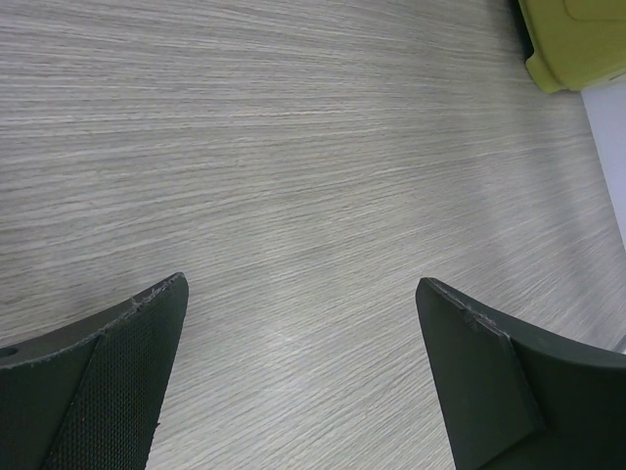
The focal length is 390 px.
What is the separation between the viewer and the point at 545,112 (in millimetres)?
519

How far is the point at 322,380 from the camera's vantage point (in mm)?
247

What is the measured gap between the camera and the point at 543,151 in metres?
0.495

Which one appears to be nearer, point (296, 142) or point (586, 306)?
point (296, 142)

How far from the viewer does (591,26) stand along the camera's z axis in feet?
1.437

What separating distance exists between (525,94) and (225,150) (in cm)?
43.7

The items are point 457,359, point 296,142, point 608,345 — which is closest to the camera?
point 457,359

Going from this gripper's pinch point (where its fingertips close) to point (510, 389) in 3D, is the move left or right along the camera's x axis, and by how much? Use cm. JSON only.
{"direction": "right", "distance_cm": 4.6}

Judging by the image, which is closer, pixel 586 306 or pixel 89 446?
pixel 89 446

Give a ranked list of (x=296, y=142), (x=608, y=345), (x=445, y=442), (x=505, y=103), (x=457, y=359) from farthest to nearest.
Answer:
(x=608, y=345) → (x=505, y=103) → (x=445, y=442) → (x=296, y=142) → (x=457, y=359)

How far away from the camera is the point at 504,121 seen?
44.7cm

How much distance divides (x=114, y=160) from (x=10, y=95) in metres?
0.050

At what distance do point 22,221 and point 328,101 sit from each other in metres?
0.209

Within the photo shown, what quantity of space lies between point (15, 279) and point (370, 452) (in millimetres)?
231

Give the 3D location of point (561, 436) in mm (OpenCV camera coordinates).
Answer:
(44, 36, 68)

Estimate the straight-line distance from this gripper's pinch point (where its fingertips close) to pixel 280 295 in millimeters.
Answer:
94

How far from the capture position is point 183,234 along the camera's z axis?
211 millimetres

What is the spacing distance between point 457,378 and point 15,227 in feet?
0.622

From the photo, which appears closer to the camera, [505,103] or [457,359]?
[457,359]

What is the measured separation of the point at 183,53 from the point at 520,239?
1.249 feet

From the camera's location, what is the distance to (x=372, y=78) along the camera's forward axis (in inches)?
12.77

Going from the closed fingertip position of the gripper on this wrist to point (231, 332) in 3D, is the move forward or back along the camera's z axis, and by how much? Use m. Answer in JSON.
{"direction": "forward", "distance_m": 0.068}

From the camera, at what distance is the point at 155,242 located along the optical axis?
0.202 m

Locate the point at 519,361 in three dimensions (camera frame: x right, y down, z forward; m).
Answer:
(0.043, 0.026, 0.079)

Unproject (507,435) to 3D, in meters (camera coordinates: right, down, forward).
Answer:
(0.043, 0.044, 0.084)

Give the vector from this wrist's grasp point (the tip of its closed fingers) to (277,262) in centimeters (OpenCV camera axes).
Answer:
(-2.0, -0.2, 9.3)

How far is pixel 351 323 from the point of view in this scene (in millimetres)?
268
